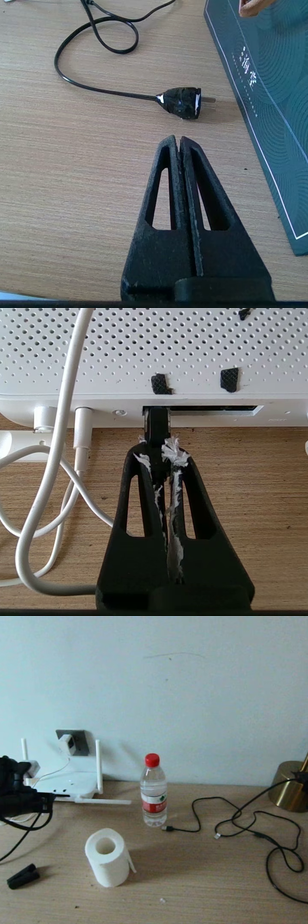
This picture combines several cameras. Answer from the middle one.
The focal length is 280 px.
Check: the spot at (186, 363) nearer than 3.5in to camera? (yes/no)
no

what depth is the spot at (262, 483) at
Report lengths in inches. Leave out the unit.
6.7

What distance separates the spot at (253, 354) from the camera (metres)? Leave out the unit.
0.122

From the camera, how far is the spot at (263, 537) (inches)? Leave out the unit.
6.4

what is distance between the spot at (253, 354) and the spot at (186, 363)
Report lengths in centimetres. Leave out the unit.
2.9

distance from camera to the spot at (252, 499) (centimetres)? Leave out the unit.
16.7

